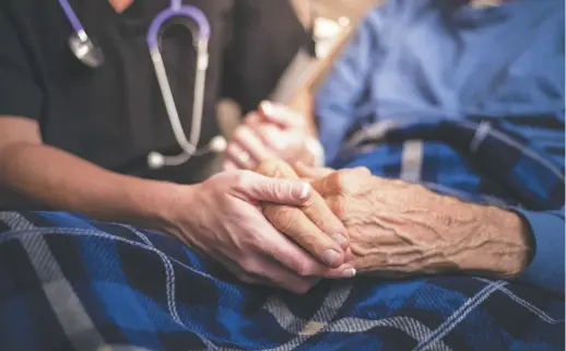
Compute the depth of the stethoscope chest piece in camera coordinates. I need it in m. Leave out the unit.
=> 1.059
What's the range from the camera to the surface at 471,229? I need it in m. Leave out the unit.
=> 1.054
What's the 3D distance the stethoscope chest piece at 85,49 to the surface at 121,276? I need it in m. Leave out the unit.
=> 0.301
Give me the depth of the surface at 121,276. I need it in m. Leave out the unit.
=> 0.905
Estimate the real-world distance between the surface at 87,54 and the surface at 57,302. I need it in m. Leave out the unit.
=> 0.332
Depth reading at the surface at 87,54? I need it in m. Leave out the unit.
=> 1.064
